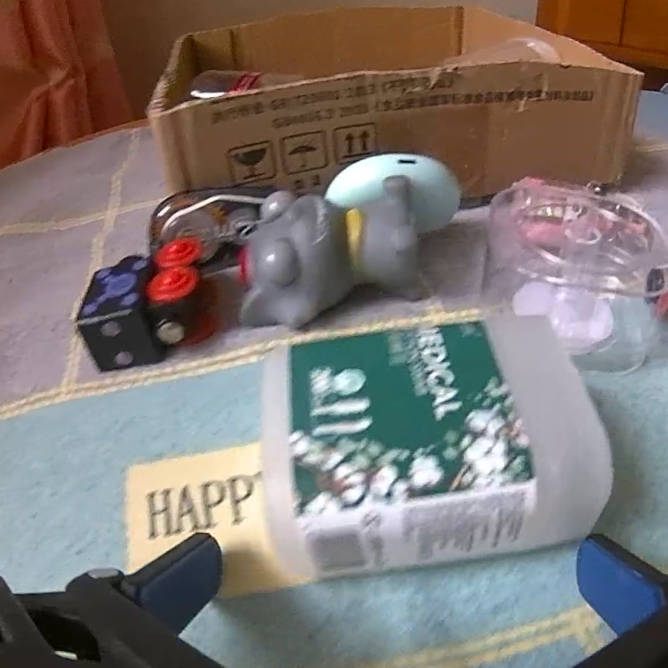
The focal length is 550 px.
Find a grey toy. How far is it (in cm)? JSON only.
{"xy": [308, 250], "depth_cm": 19.0}
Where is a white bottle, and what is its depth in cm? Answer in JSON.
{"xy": [424, 443], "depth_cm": 12.4}
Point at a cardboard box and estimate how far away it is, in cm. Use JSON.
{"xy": [387, 82], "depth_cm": 21.0}
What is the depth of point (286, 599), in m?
0.141
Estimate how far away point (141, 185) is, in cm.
29.7
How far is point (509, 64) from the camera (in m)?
0.216
